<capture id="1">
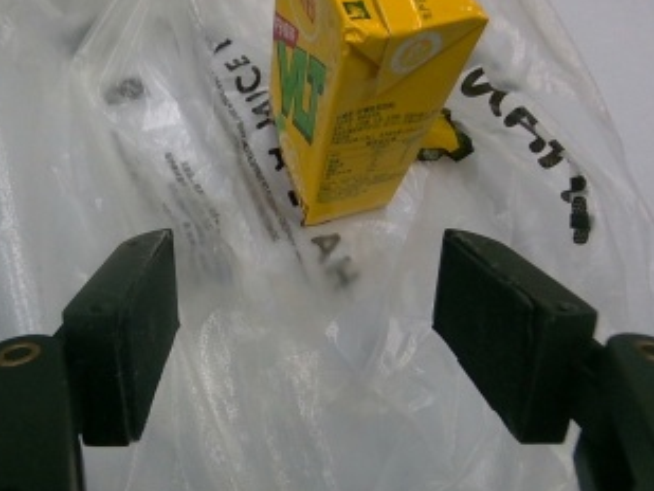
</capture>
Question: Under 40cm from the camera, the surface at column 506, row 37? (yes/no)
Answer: Yes.

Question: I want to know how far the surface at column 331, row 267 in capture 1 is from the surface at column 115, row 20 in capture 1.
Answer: ~16.1cm.

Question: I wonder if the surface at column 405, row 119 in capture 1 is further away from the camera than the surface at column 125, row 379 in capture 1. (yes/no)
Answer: Yes.

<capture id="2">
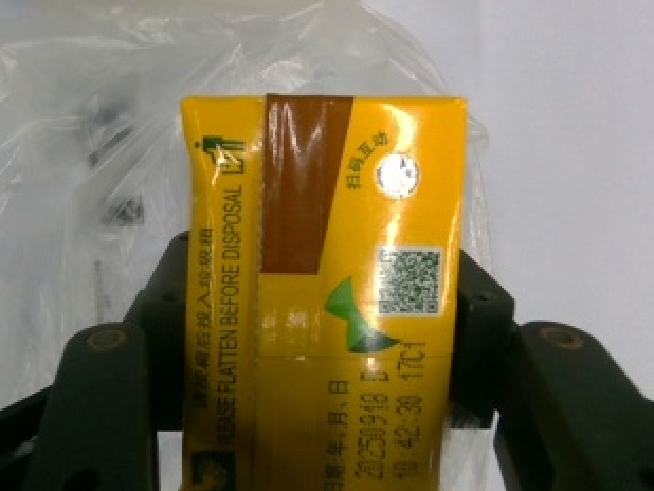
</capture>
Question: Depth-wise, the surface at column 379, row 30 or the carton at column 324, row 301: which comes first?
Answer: The carton at column 324, row 301.

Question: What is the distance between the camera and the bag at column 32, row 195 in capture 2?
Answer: ~18.1cm.

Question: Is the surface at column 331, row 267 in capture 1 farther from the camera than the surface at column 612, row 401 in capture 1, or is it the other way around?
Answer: The surface at column 331, row 267 in capture 1.

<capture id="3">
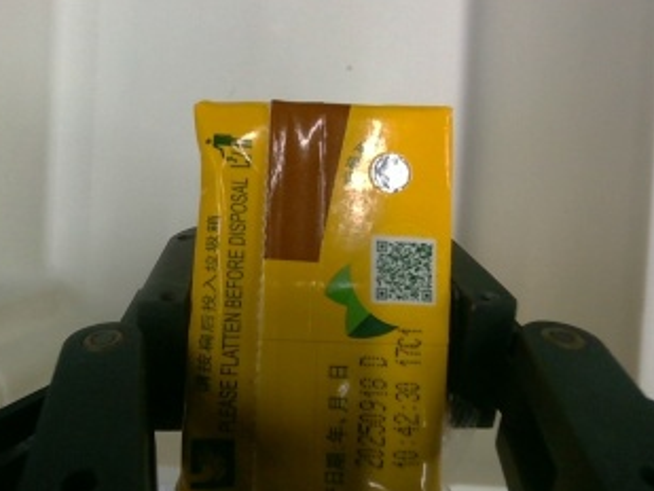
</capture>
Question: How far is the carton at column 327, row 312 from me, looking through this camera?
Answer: ~7.3cm.

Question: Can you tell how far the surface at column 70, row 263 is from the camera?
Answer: ~18.2cm.

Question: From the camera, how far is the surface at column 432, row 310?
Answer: ~7.6cm.

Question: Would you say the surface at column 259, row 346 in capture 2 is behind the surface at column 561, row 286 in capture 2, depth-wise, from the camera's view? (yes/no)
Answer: No.

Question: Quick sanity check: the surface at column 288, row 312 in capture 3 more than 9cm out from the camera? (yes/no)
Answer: No.

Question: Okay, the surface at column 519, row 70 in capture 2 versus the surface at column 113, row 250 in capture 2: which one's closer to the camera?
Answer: The surface at column 113, row 250 in capture 2.

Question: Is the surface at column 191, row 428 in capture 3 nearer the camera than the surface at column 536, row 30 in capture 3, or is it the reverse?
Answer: The surface at column 191, row 428 in capture 3.

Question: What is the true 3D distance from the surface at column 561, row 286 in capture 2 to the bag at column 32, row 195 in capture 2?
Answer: ~27.6cm.

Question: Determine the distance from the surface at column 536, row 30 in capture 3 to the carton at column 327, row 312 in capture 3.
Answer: ~17.2cm.

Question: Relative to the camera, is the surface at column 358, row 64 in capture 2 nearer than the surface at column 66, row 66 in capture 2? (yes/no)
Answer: No.

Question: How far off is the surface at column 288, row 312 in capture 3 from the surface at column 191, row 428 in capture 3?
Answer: ~2.5cm.

